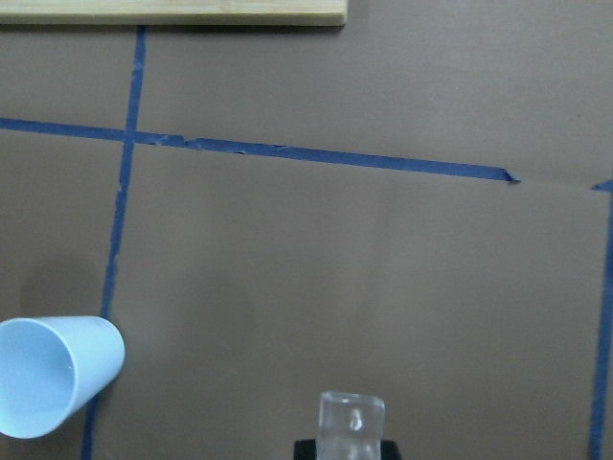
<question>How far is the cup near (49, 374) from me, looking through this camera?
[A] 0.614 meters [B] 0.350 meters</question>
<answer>[B] 0.350 meters</answer>
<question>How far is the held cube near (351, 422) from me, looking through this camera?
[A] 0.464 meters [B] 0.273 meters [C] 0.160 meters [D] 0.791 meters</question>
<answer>[C] 0.160 meters</answer>
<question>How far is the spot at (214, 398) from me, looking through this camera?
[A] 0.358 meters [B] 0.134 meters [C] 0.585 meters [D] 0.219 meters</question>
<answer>[A] 0.358 meters</answer>
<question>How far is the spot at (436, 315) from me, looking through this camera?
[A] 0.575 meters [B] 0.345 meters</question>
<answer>[B] 0.345 meters</answer>
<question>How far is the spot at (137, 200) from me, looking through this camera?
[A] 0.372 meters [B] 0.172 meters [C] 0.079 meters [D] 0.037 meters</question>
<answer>[A] 0.372 meters</answer>
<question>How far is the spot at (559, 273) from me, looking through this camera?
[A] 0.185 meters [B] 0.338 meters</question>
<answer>[B] 0.338 meters</answer>
